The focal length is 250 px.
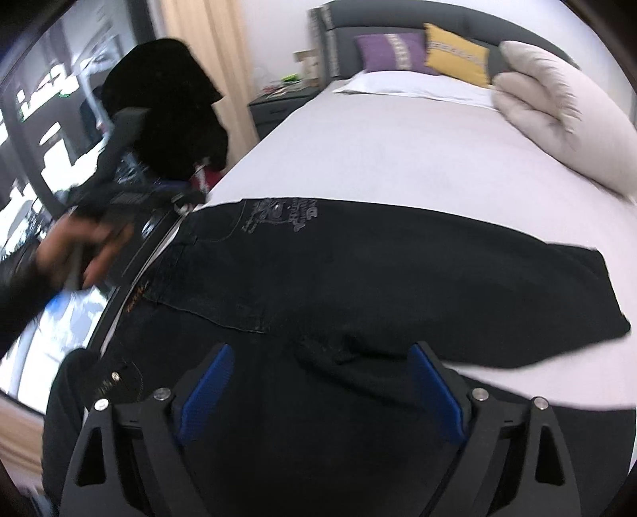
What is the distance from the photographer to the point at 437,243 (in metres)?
0.238

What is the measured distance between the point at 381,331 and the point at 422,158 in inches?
19.94

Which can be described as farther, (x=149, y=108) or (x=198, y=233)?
(x=149, y=108)

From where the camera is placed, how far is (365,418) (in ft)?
0.481

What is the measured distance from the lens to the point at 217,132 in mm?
1137

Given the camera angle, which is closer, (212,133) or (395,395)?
(395,395)

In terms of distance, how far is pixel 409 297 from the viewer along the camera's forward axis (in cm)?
20.3

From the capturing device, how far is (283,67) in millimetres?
1466

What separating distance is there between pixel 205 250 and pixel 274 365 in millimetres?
164

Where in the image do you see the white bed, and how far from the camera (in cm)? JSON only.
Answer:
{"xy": [418, 159], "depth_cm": 51.1}

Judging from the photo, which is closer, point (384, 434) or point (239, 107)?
point (384, 434)

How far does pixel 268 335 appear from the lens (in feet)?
0.644

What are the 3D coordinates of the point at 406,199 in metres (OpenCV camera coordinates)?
(0.163, -0.138, 0.417)

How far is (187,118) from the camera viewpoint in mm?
956

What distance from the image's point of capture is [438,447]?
0.124 meters

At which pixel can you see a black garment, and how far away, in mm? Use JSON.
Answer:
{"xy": [175, 107], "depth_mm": 872}

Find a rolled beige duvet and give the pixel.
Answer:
[565, 119]

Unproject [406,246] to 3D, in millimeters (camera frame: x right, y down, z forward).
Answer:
(91, -30, 242)

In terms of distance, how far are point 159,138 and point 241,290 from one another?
1.231m

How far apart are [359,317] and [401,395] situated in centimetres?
7.1
